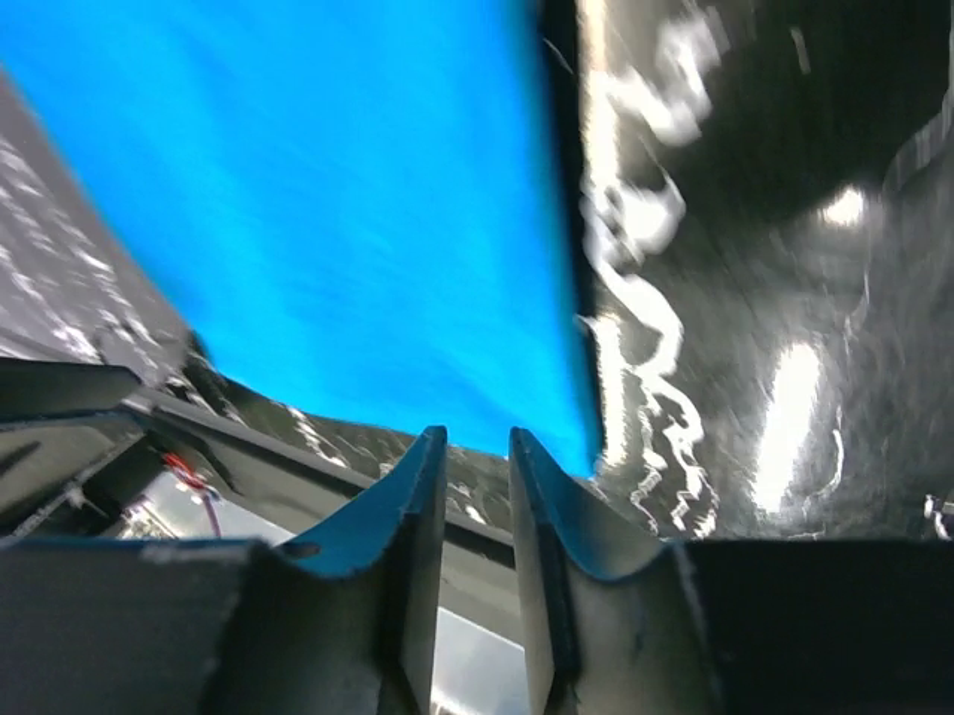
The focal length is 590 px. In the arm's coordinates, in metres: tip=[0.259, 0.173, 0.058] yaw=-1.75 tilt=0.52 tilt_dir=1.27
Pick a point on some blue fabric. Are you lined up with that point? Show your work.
Blue fabric: pixel (325, 175)
Spot straight below the gripper: (556, 324)
Gap right in the picture ~ -0.078 m
Gap up in the picture ~ 0.032 m
Picture right, in the arm's axes = (cos(yaw), sin(yaw)) = (cos(-1.75), sin(-1.75)) = (-0.178, -0.984)
Picture up, in the arm's axes = (-sin(yaw), cos(yaw)) = (0.984, -0.178)
Move = gap right * picture right + gap up * picture up = -0.078 * (-0.178, -0.984) + 0.032 * (0.984, -0.178) = (0.045, 0.071) m
Goal = tip + move = (0.259, 0.173) + (0.045, 0.071) = (0.304, 0.244) m
Distance to move = sqrt(0.045**2 + 0.071**2) = 0.084 m
Lined up (within 0.02 m)? 0.084 >= 0.02, so no
